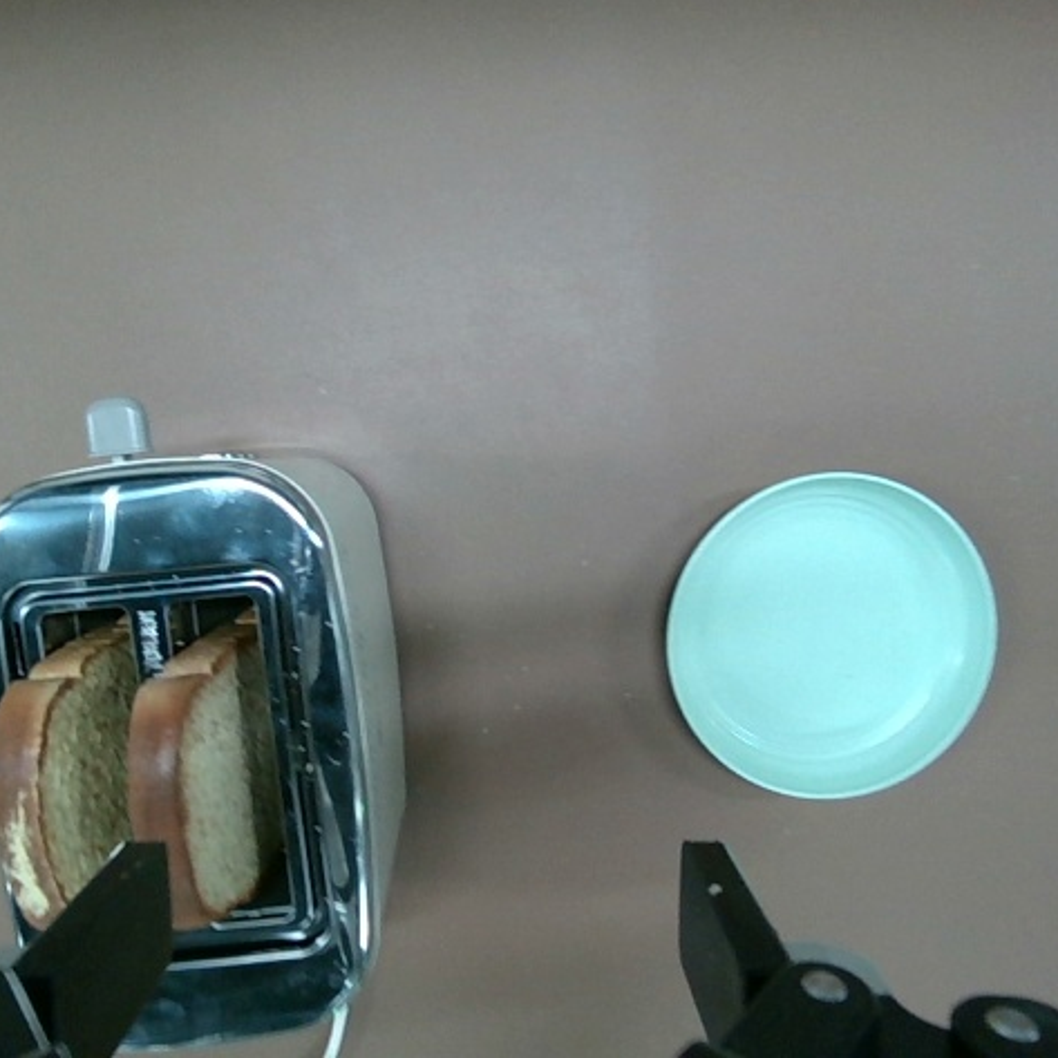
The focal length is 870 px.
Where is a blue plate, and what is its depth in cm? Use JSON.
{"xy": [830, 634], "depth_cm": 53.4}
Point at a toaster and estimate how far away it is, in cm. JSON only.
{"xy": [175, 544], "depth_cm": 34.5}
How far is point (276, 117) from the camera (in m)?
0.50
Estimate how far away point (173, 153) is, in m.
0.51
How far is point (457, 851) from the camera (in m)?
0.55
